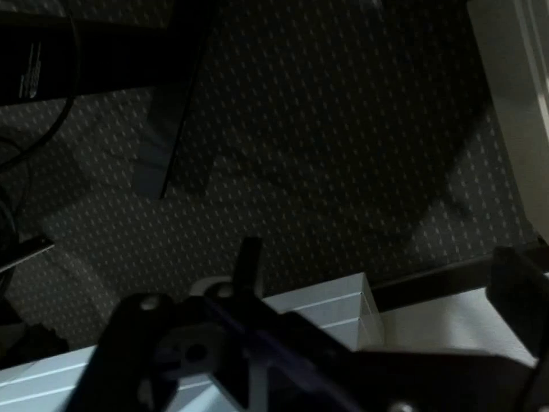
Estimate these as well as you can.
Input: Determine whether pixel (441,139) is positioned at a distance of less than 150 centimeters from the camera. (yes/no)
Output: Yes.
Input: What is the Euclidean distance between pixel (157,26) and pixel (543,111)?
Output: 74.5 centimeters.
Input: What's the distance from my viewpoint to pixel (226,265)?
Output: 105.3 centimeters.
